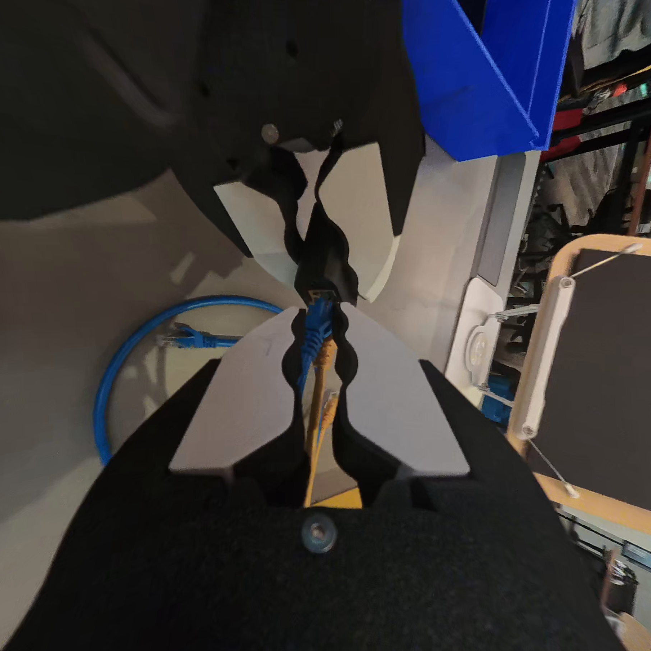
In this image, the white round fitting at pixel column 474, row 349 is behind the blue bin at pixel column 481, row 61 by roughly 281 mm.
The distance between the lens and the blue ethernet plug at pixel column 315, row 330 is 134 mm.
The difference in camera distance, the surface at column 250, row 293 minus the switch at pixel column 324, row 274, is 112 mm.
In camera coordinates, the surface at column 202, row 96 has a depth of 94 mm.
